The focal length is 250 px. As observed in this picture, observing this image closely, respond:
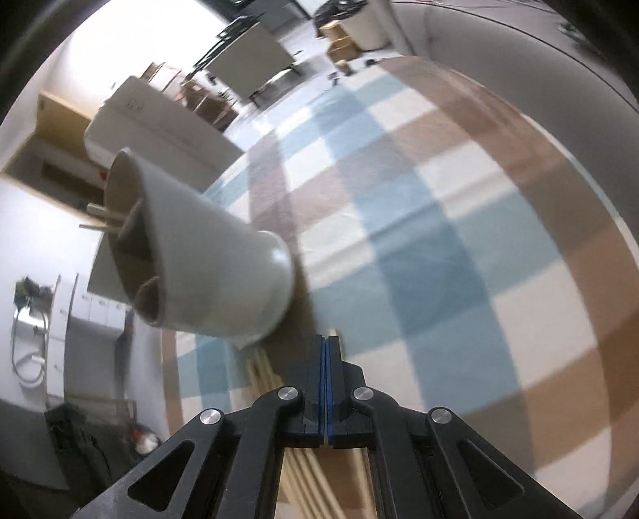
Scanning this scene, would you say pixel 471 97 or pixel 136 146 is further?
pixel 136 146

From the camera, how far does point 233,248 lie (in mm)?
172

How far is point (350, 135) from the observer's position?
258 mm

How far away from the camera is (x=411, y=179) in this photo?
195 mm

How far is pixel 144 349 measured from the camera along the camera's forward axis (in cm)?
123.4

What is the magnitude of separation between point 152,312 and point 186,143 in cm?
84.1

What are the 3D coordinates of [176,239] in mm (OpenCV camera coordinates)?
(-86, -14, 133)

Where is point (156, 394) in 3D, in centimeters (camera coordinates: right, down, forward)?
(-91.2, 71.9, 101.0)

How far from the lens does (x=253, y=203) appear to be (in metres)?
0.313

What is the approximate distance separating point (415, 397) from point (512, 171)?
18.5 cm

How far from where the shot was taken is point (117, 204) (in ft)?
0.533

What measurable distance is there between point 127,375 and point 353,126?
2.150 metres

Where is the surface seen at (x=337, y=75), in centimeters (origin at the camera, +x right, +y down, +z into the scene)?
(8.5, -95.2, 103.3)

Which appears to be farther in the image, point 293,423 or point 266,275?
point 266,275

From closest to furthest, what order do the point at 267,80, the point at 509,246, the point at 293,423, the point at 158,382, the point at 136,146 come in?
the point at 293,423 < the point at 509,246 < the point at 136,146 < the point at 158,382 < the point at 267,80

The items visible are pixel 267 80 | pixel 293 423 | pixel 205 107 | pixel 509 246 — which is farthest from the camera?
pixel 205 107

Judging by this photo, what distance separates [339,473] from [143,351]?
165.5 cm

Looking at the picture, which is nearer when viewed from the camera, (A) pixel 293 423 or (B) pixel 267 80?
(A) pixel 293 423

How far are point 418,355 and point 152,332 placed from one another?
5.058 feet

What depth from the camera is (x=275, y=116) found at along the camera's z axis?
119.6 cm

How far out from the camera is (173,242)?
5.15 inches

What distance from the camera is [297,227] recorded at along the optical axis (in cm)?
25.0
